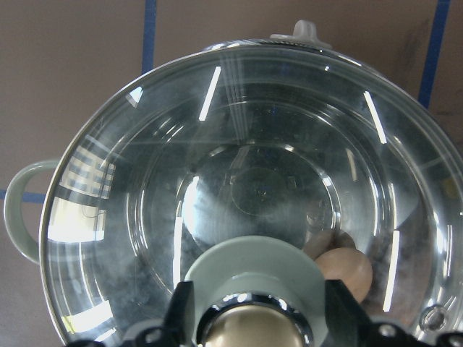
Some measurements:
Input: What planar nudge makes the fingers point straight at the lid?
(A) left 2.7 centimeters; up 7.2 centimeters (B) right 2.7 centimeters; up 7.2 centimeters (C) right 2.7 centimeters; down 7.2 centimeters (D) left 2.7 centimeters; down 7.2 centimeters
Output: (B)
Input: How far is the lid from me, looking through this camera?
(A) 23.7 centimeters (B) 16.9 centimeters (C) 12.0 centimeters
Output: (A)
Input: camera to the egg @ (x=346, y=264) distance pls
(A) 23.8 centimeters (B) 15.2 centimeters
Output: (A)
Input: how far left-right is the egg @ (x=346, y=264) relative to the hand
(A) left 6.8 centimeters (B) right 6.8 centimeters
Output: (B)
